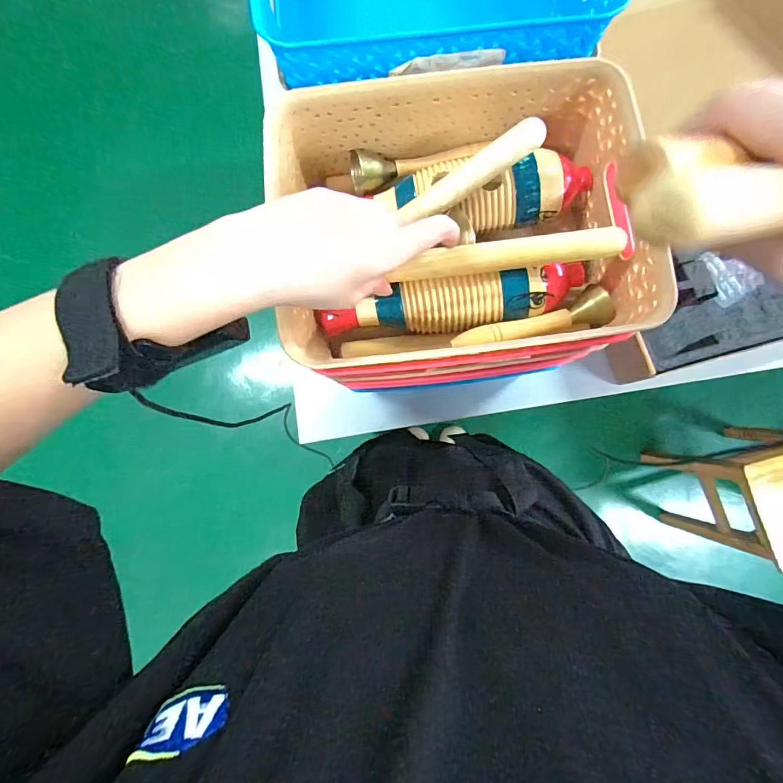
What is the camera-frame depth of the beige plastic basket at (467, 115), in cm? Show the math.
Edge pixels: (274, 314), (672, 311)
Actual size across the line of sight ≈ 28.6 cm
Apparent size = √((672 - 274)² + (314 - 311)²) = 398 px
Focal length ≈ 430 px
Depth = focal length × actual size / apparent size = 430 × 28.6 / 398 = 30.9 cm
